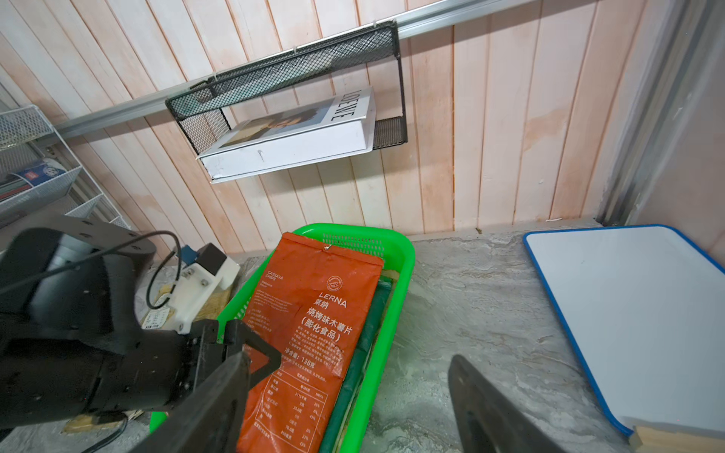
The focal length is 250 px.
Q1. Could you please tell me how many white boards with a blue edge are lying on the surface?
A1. There is one white board with a blue edge.

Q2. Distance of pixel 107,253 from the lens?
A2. ~167 millimetres

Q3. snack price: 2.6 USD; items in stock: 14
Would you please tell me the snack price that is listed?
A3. The listed snack price is 2.6 USD.

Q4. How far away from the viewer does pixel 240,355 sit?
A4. ~92 millimetres

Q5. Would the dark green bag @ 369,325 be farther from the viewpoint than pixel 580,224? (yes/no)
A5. No

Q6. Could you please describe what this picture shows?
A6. A gripper is positioned near a green basket of snack bags on a grey marbled surface, with a book on a wire shelf mounted on a wood-panelled wall and a white board with a blue edge to the right.

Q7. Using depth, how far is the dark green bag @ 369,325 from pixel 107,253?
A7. ~303 millimetres

